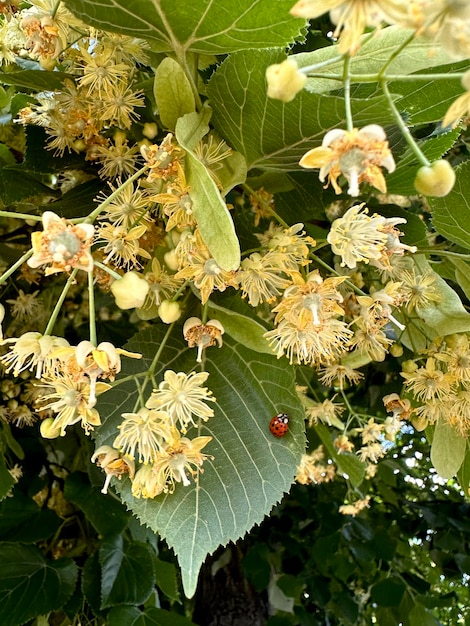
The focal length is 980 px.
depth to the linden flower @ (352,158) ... 164 mm
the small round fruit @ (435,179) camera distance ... 162 mm
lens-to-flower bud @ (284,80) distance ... 158 mm
